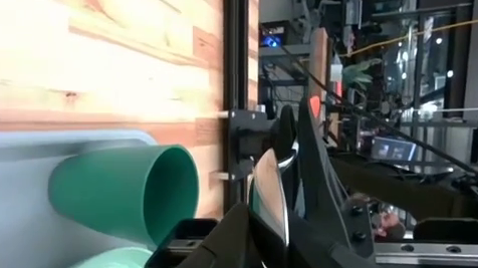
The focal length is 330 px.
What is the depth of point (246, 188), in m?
0.631
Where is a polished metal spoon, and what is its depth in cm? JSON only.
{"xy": [267, 214], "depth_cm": 8.7}
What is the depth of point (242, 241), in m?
0.076
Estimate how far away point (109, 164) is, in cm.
24.6
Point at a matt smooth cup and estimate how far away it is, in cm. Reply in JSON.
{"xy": [127, 191], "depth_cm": 22.8}
